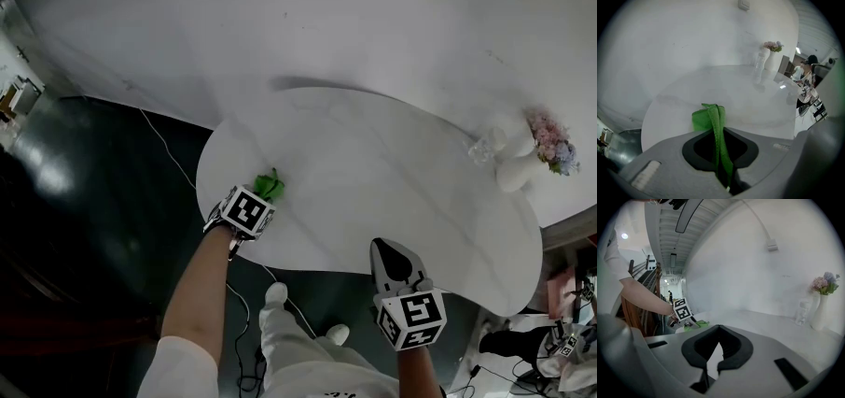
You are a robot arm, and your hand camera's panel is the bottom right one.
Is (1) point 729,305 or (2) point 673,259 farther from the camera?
(2) point 673,259

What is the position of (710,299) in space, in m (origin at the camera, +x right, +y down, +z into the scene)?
(-0.171, 0.047, 1.075)

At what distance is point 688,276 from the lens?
82.56 inches

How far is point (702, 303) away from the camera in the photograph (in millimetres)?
1395

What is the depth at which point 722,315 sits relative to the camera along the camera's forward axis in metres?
0.518

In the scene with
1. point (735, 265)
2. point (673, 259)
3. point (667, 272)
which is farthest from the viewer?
point (667, 272)

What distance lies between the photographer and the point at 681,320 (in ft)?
0.735

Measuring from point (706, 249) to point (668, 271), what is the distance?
4.018 m

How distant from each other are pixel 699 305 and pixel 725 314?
1.164 metres

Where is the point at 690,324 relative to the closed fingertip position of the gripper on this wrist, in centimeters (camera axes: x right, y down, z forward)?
(-14.9, 9.5, 16.6)

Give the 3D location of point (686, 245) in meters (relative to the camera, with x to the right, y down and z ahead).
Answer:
(-1.175, -1.792, 1.518)

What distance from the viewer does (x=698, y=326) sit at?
0.316 metres

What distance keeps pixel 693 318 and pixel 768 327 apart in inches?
18.27

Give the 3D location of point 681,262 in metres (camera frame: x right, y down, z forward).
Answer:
(-2.138, -1.879, 2.632)

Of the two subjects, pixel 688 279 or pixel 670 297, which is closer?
pixel 688 279

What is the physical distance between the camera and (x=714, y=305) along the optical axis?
1004 mm

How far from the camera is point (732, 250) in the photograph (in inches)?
23.62

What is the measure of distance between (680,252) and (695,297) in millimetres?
2017

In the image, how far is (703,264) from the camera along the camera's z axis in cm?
115.3

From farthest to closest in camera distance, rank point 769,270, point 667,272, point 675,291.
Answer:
point 675,291
point 667,272
point 769,270

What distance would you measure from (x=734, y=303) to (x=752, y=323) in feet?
1.193

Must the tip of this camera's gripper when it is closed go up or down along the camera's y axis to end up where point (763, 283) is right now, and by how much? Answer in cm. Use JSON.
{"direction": "up", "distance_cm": 16.1}

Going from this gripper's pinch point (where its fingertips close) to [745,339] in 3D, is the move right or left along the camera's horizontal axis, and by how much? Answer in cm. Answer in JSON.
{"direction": "right", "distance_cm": 3.8}

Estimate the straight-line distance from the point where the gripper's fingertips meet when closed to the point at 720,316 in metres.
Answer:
0.412

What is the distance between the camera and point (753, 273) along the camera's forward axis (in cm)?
47.7

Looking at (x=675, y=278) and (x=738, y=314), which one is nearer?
(x=738, y=314)

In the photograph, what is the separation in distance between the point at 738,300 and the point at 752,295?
0.569 feet
